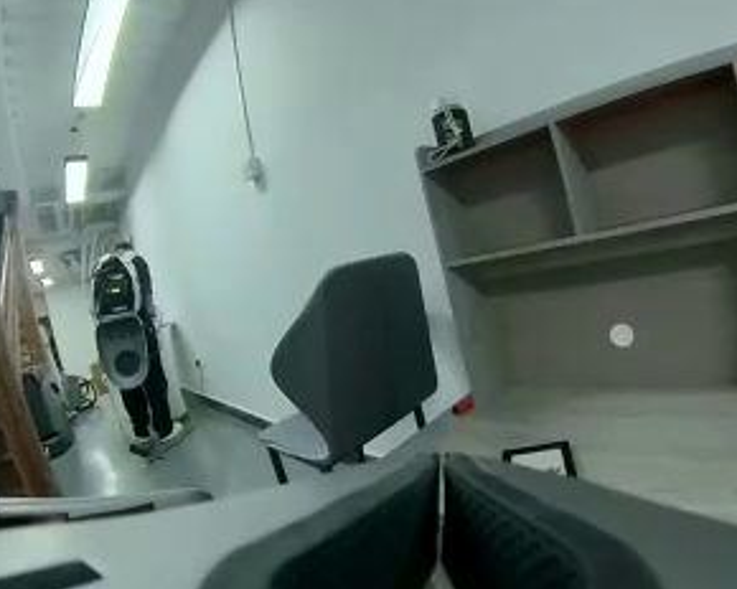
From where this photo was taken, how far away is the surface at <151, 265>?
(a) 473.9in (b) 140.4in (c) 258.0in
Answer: b
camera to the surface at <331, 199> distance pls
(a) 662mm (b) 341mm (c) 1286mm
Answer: c
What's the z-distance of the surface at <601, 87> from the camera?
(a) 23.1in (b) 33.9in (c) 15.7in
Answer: a
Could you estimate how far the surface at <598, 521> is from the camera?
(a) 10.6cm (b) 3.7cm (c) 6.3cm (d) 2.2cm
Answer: c
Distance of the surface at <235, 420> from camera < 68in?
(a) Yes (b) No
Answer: b
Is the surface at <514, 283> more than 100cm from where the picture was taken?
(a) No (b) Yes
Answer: a
